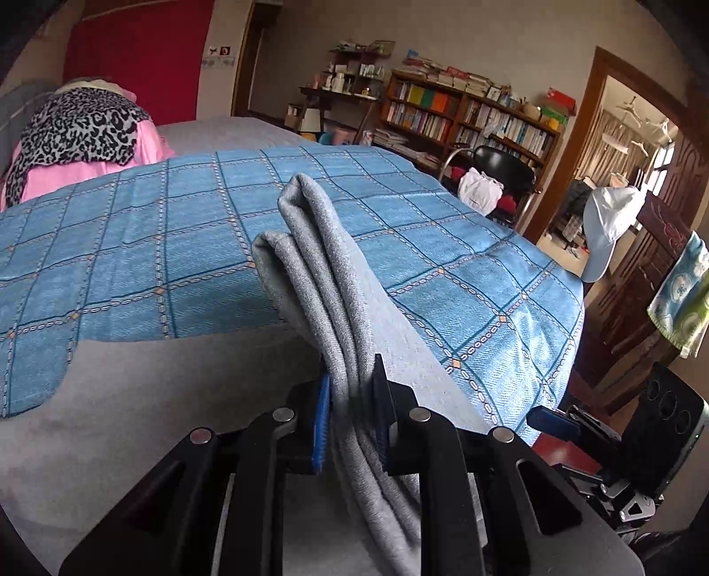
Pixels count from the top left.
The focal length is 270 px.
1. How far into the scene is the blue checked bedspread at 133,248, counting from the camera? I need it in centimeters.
30.5 centimeters
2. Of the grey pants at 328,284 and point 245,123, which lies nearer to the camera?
The grey pants at 328,284
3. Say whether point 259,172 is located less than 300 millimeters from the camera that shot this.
No
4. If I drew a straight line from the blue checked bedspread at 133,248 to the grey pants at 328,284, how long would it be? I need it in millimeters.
374 millimeters
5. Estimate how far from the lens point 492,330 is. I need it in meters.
0.327 meters
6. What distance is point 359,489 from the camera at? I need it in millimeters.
82 millimeters
